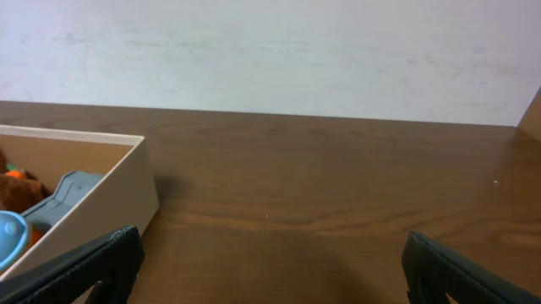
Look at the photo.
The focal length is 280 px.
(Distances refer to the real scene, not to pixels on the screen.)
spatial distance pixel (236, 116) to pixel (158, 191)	26.4 cm.
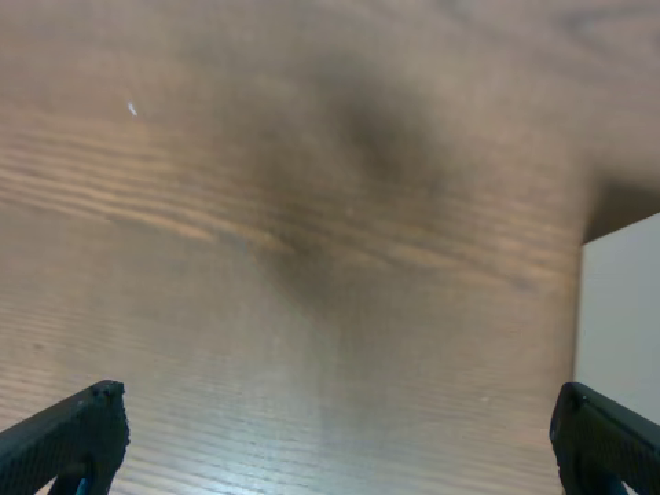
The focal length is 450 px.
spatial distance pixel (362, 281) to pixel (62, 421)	26.2 cm.
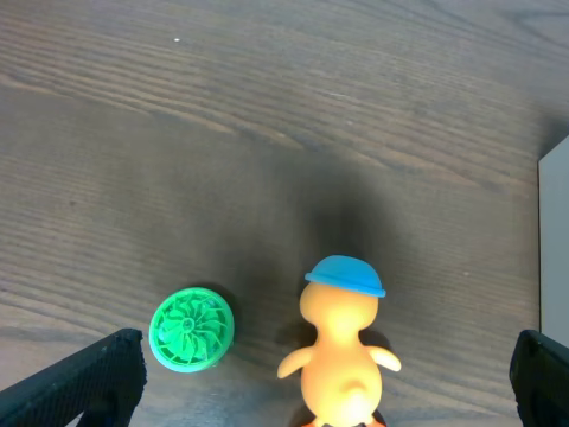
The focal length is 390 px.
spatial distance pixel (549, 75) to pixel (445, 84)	12.6 cm.
